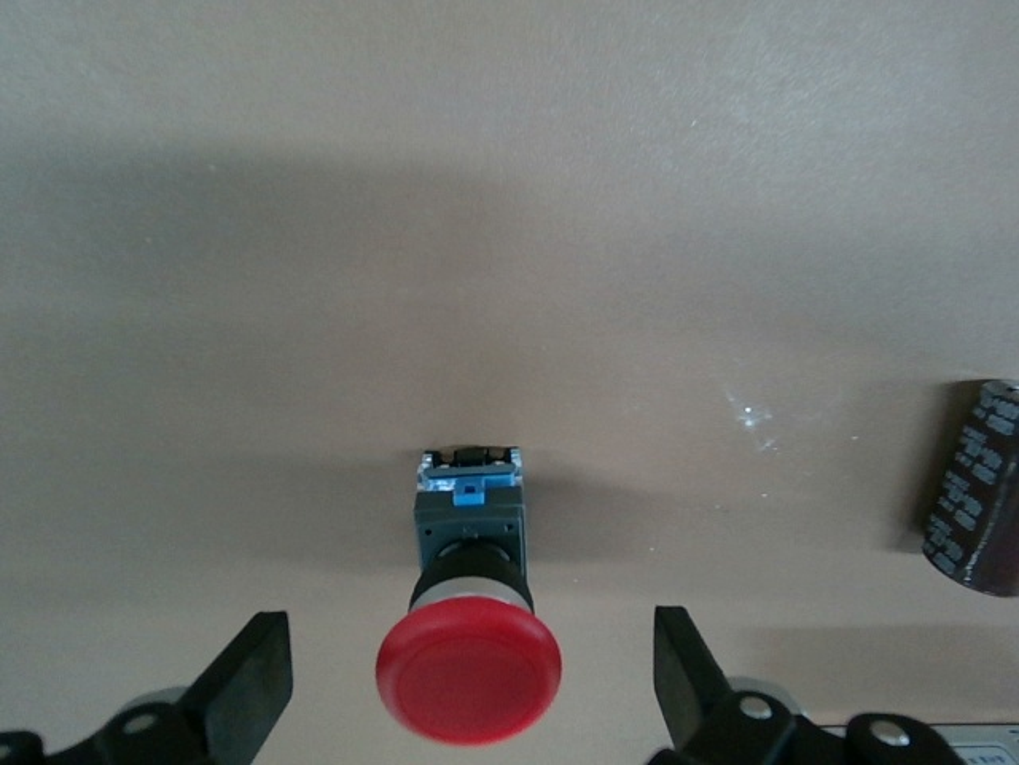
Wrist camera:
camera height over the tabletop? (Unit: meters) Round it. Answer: It's 0.17 m up.
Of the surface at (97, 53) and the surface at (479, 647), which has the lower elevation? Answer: The surface at (97, 53) is lower.
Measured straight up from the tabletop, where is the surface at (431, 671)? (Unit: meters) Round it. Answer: It's 0.08 m up.
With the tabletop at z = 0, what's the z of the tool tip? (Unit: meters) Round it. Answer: The tips are 0.04 m up.
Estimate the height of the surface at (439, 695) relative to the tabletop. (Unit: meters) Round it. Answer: Its height is 0.08 m.
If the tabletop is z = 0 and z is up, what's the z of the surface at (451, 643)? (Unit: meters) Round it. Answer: Its height is 0.08 m.
